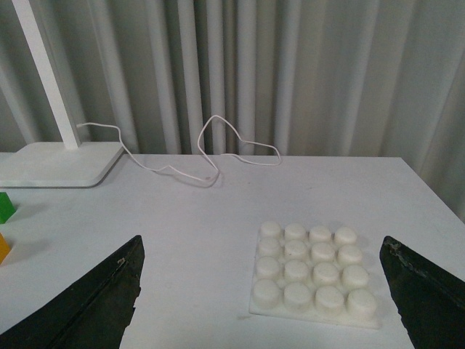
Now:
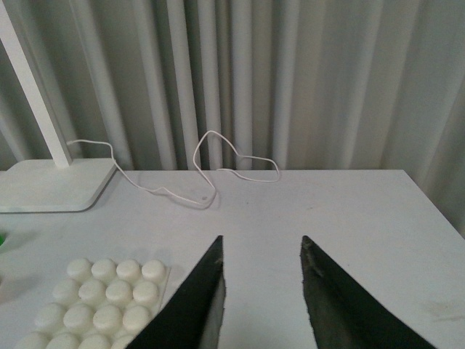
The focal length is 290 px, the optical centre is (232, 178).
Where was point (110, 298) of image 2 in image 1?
hidden
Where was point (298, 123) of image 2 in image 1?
[300, 111]
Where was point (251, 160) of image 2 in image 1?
[254, 145]
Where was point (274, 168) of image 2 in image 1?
[275, 154]
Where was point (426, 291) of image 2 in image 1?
hidden
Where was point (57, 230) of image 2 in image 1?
[66, 202]
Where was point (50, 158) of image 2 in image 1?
[60, 140]
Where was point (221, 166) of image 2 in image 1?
[225, 151]
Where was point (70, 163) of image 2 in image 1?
[79, 145]
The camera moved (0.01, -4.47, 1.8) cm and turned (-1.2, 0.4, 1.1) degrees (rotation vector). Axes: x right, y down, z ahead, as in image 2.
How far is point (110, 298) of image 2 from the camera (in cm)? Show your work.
Same point in image 1: hidden, so can't triangulate
Estimated depth ~ 31.1 cm
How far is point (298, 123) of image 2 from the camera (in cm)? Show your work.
Same point in image 1: (300, 111)
Lens distortion: small
Without the rotation = (300, 111) rotated by (1.2, -0.4, -1.1) degrees = (297, 103)
Parallax in y = 103 - 123 = -20 px
Pixels from centre = 103 - 178 = -75 px
Depth = (focal length * move down - pixels from centre * move ahead) / parallax = (290 * (-4.47) - (-75) * 1.8) / (-20) = (-1296.3 - (-135)) / (-20) = -1161.3 / (-20) = 58.1 cm
